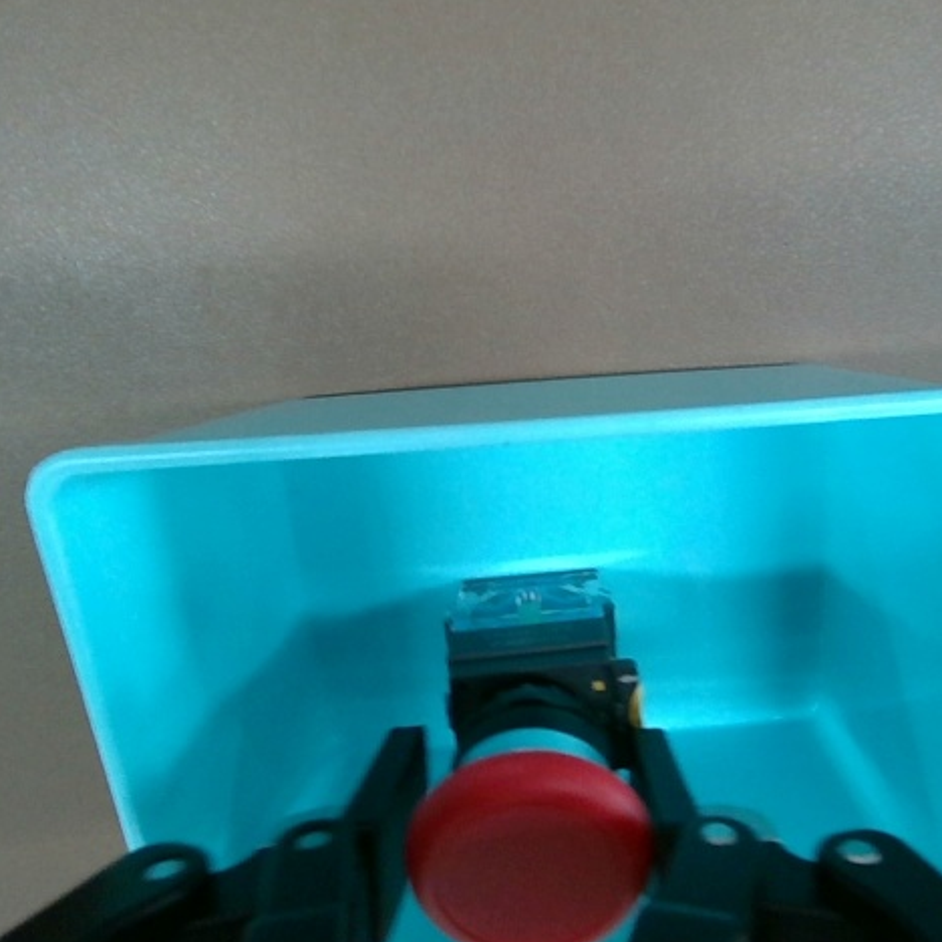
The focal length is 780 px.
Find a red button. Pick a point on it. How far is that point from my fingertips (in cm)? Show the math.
Where the fingertips would meet: at (530, 770), depth ≈ 16.4 cm
Red button: at (536, 860), depth ≈ 11.8 cm
Forward = object depth − fingertip depth = 11.8 − 16.4 = -4.6 cm
Right of the fingertips ≈ 0.4 cm
Down from the fingertips ≈ -0.4 cm
Total distance = √(forward² + right² + down²) = √((-4.6)² + 0.4² + (-0.4)²) = 4.6 cm
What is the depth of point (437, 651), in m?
0.20
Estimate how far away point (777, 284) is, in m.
0.17
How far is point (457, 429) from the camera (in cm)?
13.0
